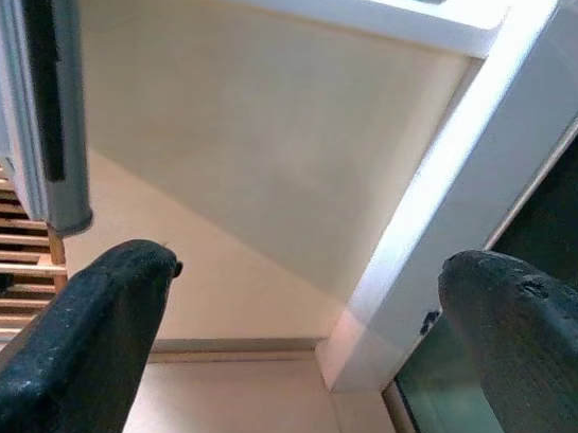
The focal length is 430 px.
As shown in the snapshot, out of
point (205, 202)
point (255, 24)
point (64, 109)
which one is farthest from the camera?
point (205, 202)

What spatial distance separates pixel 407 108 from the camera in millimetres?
573

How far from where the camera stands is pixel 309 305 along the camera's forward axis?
862mm

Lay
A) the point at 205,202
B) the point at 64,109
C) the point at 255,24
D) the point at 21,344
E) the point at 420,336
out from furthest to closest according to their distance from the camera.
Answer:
the point at 420,336
the point at 205,202
the point at 255,24
the point at 64,109
the point at 21,344

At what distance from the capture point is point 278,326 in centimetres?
89.5

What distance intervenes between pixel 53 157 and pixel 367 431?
0.823 m

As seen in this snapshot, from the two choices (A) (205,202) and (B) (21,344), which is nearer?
(B) (21,344)

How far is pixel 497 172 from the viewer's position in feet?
1.871

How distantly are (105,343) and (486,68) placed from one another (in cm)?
56.0

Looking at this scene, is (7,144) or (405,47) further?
(405,47)

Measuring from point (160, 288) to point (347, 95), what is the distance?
0.488 m

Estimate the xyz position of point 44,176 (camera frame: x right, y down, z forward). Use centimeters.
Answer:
(-15.0, -2.5, 25.8)

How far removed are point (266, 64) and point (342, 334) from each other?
59.1cm

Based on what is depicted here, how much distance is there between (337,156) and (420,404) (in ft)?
2.007

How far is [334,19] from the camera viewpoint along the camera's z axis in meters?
0.472

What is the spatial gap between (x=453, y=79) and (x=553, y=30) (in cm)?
11.9

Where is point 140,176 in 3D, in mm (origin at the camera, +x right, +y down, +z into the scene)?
(-194, -53, 556)

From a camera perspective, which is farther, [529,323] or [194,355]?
[194,355]

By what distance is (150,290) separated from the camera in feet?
0.284

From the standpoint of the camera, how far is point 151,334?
0.091 metres

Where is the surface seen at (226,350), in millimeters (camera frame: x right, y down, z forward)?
(-136, 292, 921)

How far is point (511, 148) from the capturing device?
0.547 meters

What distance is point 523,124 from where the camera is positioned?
20.68 inches
